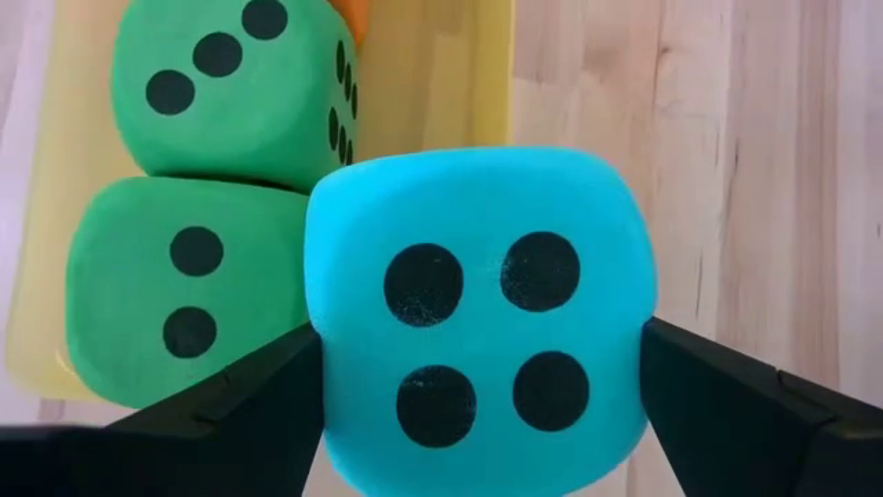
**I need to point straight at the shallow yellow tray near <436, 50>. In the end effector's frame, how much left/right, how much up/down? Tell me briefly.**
You'd move 16 millimeters left and 77 millimeters up.

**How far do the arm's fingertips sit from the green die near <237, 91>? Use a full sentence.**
The green die near <237, 91> is located 122 millimeters from the end effector's fingertips.

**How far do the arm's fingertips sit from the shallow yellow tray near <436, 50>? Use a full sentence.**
The shallow yellow tray near <436, 50> is located 197 millimeters from the end effector's fingertips.

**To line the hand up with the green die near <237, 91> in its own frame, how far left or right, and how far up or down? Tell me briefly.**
The gripper should go 84 millimeters left and 55 millimeters up.

